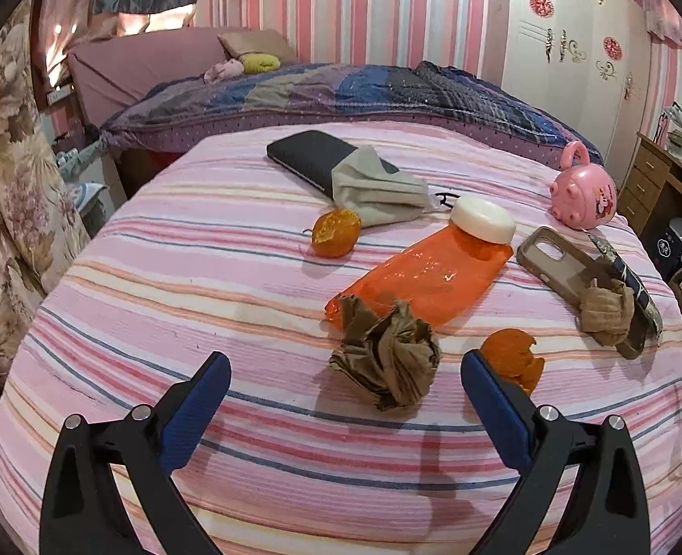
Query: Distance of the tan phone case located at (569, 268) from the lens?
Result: 19.5 centimeters
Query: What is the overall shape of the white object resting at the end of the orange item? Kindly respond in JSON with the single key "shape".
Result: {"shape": "rounded oval"}
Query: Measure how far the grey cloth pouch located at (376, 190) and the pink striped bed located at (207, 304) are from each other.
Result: 15.6 centimeters
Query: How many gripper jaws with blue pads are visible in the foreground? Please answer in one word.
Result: Two
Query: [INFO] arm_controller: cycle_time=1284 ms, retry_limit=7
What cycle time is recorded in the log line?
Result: The recorded cycle time is 1284 ms.
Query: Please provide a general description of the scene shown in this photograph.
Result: The photograph shows a bedroom in which assorted small items are spread over a striped cloth, with the two jaws of a gripper in the foreground. Behind the striped surface, there is a bed with a dark patterned cover. Striped walls and a pale wardrobe are visible in the background.
